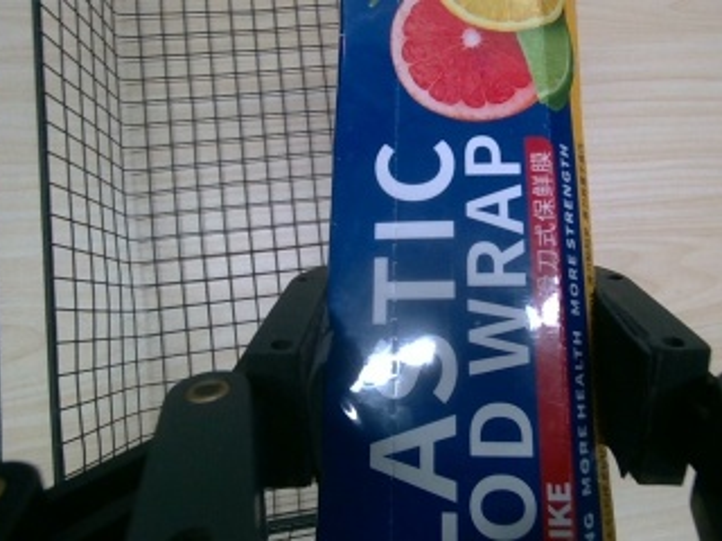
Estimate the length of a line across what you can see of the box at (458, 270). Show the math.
True size ≈ 4.5 cm
Edge pixels: (330, 270), (592, 270)
Apparent size = 592 − 330 = 262 px
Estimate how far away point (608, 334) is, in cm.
8.1
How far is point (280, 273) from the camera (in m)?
0.275
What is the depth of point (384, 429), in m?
0.078
